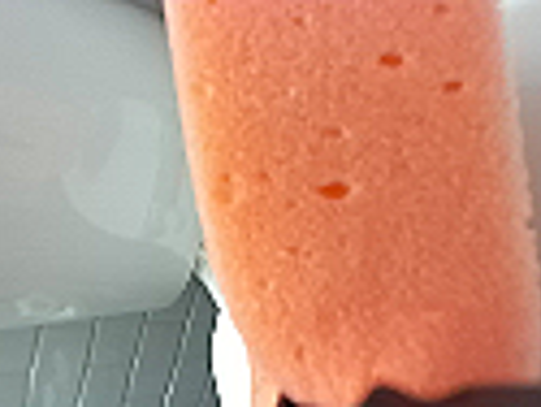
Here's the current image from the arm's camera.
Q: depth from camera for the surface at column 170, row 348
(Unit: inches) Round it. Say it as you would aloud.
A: Twenty-eight inches
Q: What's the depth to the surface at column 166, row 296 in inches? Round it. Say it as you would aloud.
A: Twenty inches
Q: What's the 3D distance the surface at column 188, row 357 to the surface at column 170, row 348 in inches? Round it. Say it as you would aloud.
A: Two inches
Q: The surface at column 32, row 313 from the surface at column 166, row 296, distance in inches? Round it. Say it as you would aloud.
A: Six inches
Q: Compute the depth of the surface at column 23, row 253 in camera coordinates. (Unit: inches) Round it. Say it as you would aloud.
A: Fifteen inches
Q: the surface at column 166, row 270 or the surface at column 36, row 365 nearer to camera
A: The surface at column 166, row 270
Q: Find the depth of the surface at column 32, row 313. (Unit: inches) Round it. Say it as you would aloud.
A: Seventeen inches
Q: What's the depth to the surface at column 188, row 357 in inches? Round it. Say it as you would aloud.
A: Twenty-nine inches
